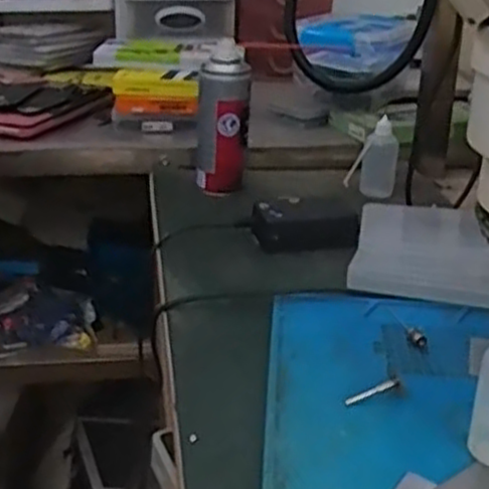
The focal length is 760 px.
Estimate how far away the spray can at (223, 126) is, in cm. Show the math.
Endpoints: (227, 40), (218, 194)
Actual size: about 15.6 cm
Size in pixels = sqrt((227 - 218)^2 + (194 - 40)^2) = 154 px
Depth = focal length * actual size / size in pixels = 760 * 15.6 / 154 = 77.0 cm
